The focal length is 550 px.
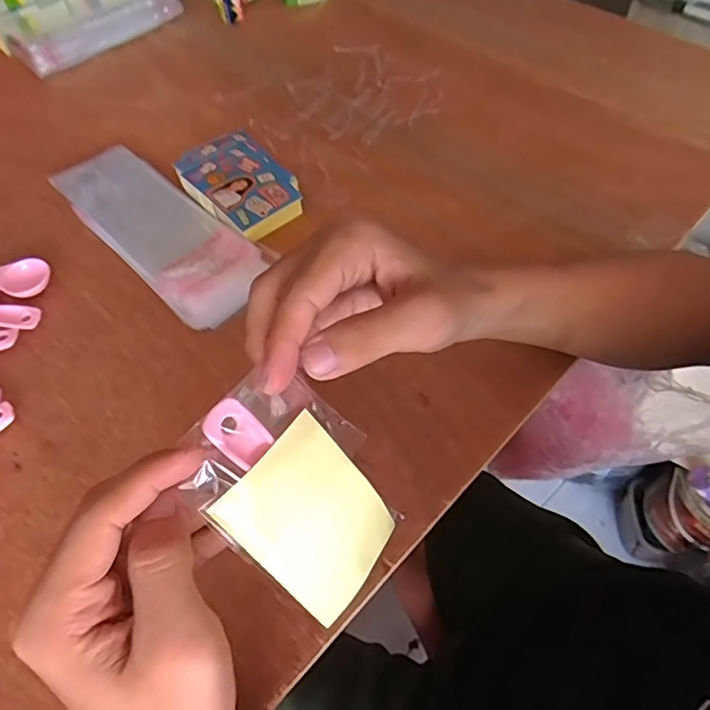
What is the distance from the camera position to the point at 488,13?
66.6 cm

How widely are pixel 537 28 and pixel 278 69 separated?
0.994ft

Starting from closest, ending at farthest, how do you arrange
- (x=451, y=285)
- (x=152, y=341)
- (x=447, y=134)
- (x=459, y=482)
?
(x=451, y=285) → (x=459, y=482) → (x=152, y=341) → (x=447, y=134)

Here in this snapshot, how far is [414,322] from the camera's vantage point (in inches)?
8.83

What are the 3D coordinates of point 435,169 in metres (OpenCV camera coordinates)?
(0.076, -0.175, 0.515)

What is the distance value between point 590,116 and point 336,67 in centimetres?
28.0

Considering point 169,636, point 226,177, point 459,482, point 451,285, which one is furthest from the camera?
point 226,177

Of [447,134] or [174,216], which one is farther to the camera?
[447,134]

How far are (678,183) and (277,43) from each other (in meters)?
0.482

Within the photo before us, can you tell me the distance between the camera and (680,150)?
0.520 meters

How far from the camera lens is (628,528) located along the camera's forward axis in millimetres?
1205

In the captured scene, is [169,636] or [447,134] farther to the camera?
[447,134]

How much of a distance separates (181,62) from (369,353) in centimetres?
58.0

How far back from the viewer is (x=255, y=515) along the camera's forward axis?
234 mm

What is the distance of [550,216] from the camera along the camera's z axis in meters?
0.483

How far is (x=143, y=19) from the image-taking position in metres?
0.667

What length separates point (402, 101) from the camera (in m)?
0.577

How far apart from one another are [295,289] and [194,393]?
17.9 cm

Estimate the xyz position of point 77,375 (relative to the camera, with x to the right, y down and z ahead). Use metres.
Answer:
(-0.200, 0.015, 0.392)

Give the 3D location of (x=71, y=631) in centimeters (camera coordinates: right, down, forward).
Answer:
(-9.1, 8.9, 17.6)

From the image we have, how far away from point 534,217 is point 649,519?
0.902 m

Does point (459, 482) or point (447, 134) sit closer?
point (459, 482)

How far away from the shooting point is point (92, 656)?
0.175 metres
